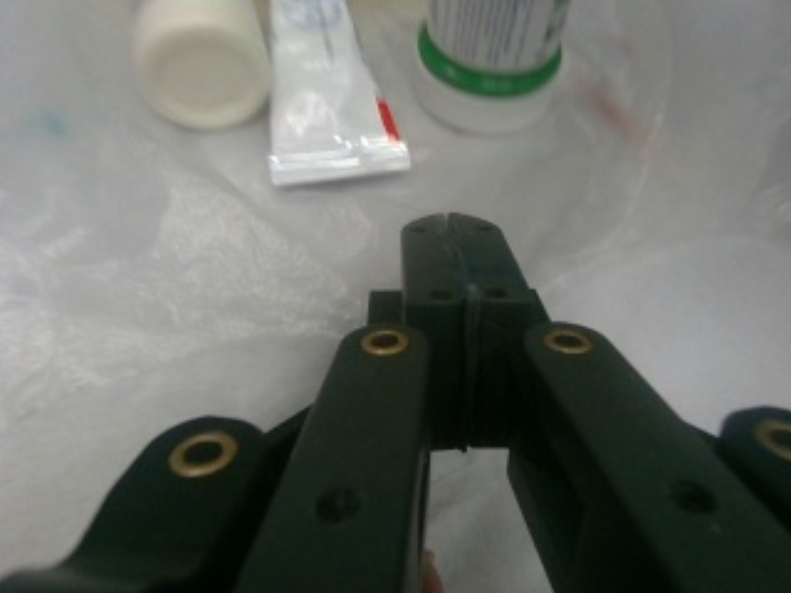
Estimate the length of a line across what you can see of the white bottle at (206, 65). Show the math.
Physical size ~ 3.1 cm
Edges: (134, 65), (268, 65)
Size in pixels = 268 - 134 = 134 px
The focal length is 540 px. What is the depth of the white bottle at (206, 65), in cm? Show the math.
Depth = focal length * physical size / size in pixels = 540 * 3.1 / 134 = 12.5 cm
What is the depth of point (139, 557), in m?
0.033
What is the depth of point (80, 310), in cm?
11.2
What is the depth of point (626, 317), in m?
0.122
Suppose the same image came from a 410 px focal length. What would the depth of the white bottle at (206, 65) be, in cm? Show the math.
Depth = focal length * physical size / size in pixels = 410 * 3.1 / 134 = 9.5 cm
